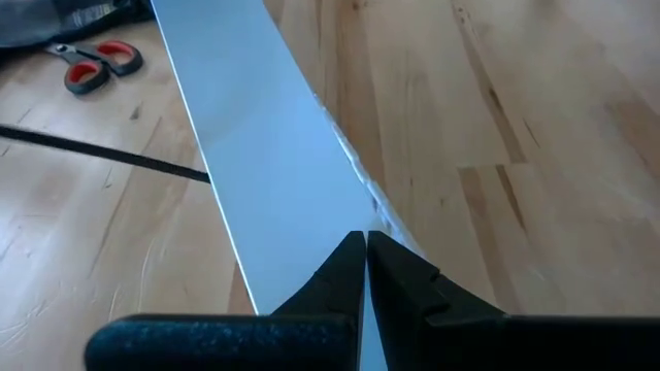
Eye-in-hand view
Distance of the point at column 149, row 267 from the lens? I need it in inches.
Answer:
roughly 7.5 in
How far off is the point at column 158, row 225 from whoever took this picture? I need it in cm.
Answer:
roughly 20.8 cm
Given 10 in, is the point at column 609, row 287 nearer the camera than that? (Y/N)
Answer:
Y
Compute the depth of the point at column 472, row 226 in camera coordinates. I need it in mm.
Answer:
roughly 181 mm
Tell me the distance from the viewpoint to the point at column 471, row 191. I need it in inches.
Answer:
roughly 7.7 in
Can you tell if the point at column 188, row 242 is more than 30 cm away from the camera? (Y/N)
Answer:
N
